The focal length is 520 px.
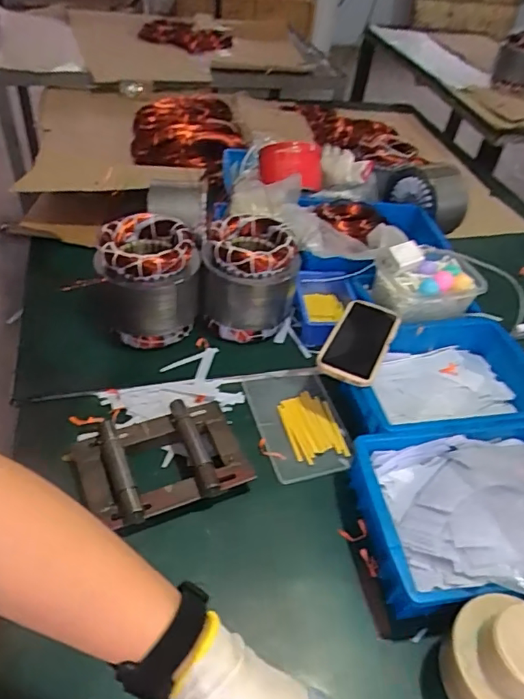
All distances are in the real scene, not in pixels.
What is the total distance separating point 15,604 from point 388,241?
2.559 feet

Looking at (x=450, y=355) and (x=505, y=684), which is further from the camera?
(x=450, y=355)

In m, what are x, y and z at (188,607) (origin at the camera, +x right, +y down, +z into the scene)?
(-0.048, 0.169, 0.343)

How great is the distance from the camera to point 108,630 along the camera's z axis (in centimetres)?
30.5

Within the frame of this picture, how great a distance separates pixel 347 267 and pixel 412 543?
1.593 feet

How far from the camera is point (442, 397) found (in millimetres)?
769

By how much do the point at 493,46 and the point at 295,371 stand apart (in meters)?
1.872

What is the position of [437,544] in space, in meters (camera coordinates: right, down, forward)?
(0.190, 0.211, 0.566)

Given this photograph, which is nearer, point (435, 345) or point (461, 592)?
point (461, 592)

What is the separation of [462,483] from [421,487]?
51mm

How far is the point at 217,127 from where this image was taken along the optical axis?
52.77 inches

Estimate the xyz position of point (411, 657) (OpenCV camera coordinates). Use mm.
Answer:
(159, 327, 555)

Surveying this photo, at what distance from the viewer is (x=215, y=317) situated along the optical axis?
34.05 inches

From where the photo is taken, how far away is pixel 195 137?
1.287m

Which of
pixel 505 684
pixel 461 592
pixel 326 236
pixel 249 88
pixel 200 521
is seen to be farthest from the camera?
pixel 249 88

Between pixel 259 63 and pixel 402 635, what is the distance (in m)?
1.721

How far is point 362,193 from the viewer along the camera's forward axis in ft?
3.614

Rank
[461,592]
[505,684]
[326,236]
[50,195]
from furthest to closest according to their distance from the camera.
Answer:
[50,195] > [326,236] > [461,592] > [505,684]

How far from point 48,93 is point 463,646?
1784mm

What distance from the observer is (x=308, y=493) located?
683 millimetres

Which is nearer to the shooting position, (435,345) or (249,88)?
(435,345)

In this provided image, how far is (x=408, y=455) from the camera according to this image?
26.52 inches

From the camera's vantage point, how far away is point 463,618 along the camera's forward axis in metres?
0.499
